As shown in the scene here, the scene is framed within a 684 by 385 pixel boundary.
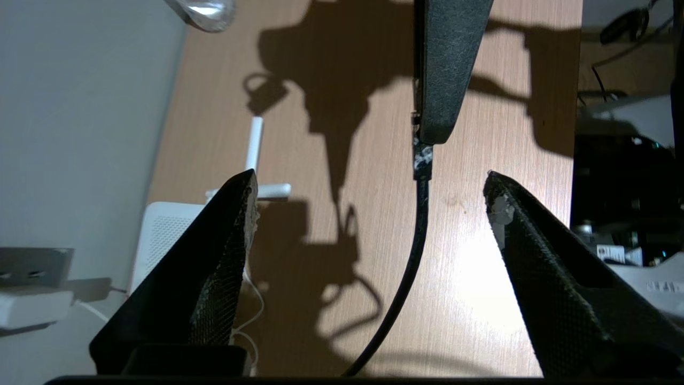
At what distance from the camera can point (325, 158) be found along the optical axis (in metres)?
0.46

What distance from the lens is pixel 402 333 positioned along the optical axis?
40.3 cm

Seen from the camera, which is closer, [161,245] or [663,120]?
[161,245]

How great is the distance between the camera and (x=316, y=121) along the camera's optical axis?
0.47 meters

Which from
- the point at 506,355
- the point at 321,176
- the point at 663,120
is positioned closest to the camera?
the point at 506,355

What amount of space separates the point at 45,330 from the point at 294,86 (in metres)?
0.41

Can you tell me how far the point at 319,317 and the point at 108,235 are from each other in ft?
0.94

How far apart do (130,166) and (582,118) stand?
37.75 inches

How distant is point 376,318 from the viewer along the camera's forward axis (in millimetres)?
412

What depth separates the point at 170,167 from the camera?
0.51 meters

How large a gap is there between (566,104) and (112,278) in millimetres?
608

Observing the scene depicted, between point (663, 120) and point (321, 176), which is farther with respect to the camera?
point (663, 120)

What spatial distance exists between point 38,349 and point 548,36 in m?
0.69

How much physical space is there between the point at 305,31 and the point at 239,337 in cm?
43.0

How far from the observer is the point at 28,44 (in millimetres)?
329

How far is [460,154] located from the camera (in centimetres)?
42.7

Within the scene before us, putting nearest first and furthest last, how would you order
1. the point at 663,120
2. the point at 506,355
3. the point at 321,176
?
the point at 506,355
the point at 321,176
the point at 663,120

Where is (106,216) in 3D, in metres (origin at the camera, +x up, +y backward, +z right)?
(-0.022, -0.431, -0.293)

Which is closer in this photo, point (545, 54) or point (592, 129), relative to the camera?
point (545, 54)

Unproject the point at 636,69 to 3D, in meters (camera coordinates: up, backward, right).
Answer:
(0.391, -1.042, 0.895)

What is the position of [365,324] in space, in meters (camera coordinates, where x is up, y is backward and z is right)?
(-0.149, -0.413, 0.028)

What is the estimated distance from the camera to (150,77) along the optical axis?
0.47 m

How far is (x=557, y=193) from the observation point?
1.295 ft
